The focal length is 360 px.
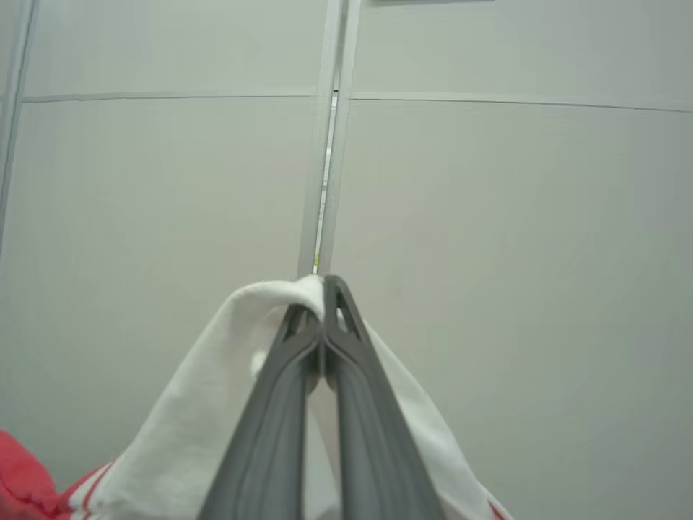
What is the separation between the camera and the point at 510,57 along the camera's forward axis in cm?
59.6

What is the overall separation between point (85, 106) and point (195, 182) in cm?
31.0

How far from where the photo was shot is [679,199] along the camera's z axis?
0.565 metres

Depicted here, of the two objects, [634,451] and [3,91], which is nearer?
[634,451]

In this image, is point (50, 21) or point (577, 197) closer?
point (577, 197)

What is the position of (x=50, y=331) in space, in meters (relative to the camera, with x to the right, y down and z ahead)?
(-0.625, 0.152, 0.688)

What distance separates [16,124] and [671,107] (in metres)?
1.228

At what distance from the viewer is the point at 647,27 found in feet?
1.866

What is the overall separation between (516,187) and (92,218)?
2.627ft

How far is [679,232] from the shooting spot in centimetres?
56.3

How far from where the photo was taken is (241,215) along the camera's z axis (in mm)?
647

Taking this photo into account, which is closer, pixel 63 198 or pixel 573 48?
pixel 573 48

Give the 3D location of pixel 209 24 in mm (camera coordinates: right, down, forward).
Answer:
(-263, -458, 657)

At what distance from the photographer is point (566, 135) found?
586 millimetres

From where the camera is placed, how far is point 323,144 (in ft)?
2.056

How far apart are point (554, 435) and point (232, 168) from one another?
0.703m

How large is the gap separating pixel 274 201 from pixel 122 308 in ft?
1.245

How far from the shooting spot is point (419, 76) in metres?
0.610

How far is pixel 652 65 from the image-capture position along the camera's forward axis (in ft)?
1.868

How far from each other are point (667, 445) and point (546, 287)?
0.972ft

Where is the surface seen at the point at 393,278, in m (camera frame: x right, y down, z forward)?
(0.079, 0.031, 0.612)
